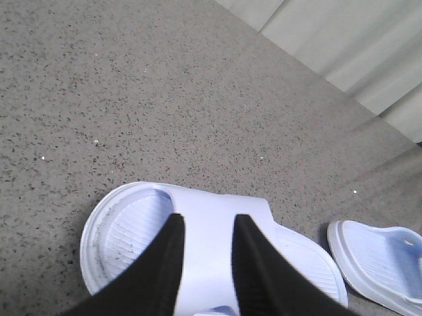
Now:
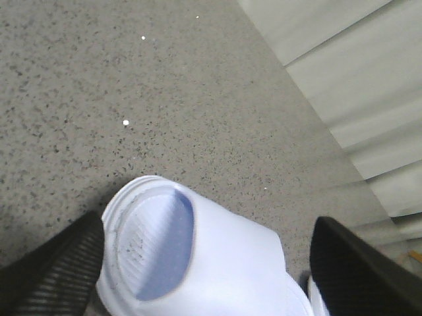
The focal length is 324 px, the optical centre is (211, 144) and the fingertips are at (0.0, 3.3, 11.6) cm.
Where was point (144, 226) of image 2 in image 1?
[130, 231]
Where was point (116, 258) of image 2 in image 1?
[102, 269]
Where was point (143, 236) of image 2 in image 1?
[131, 241]
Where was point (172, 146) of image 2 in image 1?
[150, 148]
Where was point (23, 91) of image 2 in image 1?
out of view
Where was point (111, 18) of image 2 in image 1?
[59, 47]
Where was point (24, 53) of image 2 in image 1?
out of view
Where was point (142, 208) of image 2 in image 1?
[124, 216]
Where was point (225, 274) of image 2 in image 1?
[214, 253]
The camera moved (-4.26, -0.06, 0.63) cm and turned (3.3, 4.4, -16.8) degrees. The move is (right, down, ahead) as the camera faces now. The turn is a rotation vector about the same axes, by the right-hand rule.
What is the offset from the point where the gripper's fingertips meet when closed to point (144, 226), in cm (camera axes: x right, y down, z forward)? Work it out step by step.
Match in image 1: (130, 231)
Lens distortion: small
Corrected for the turn = (130, 231) rotated by (-3.3, -4.4, 16.8) degrees = (76, 221)
Shift in x = 76 - 144 = -68 px
Pixels from centre = 76 - 211 = -135 px
Depth = (focal length * move right - pixels from centre * move ahead) / shift = (324 * (-4.26) - (-135) * 0.63) / (-68) = (-1380.24 - (-85.05)) / (-68) = -1295.19 / (-68) = 19.0 cm
Right of the camera = (x - centre x) * depth / focal length = (144 - 211) * 19.0 / 324 = -3.9 cm
Down from the camera = (y - centre y) * depth / focal length = (226 - 144) * 19.0 / 324 = 4.8 cm
From the fingertips = (right, down, depth) - fingertips = (-3.9, 4.8, 19.0) - (0.0, 3.3, 11.6) = (-3.9, 1.5, 7.4) cm
If I closed now, would that point be between the fingertips? no
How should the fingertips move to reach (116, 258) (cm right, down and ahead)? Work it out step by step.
Match in image 1: (102, 269)
Lens distortion: small
Corrected for the turn = (102, 269) rotated by (-3.3, -4.4, 16.8) degrees = (35, 252)
Shift in x = 35 - 116 = -81 px
Pixels from centre = 35 - 211 = -176 px
Depth = (focal length * move right - pixels from centre * move ahead) / shift = (324 * (-4.26) - (-176) * 0.63) / (-81) = (-1380.24 - (-110.88)) / (-81) = -1269.36 / (-81) = 15.7 cm
Right of the camera = (x - centre x) * depth / focal length = (116 - 211) * 15.7 / 324 = -4.6 cm
Down from the camera = (y - centre y) * depth / focal length = (258 - 144) * 15.7 / 324 = 5.5 cm
From the fingertips = (right, down, depth) - fingertips = (-4.6, 5.5, 15.7) - (0.0, 3.3, 11.6) = (-4.6, 2.2, 4.1) cm
If I closed now, would that point be between the fingertips? no
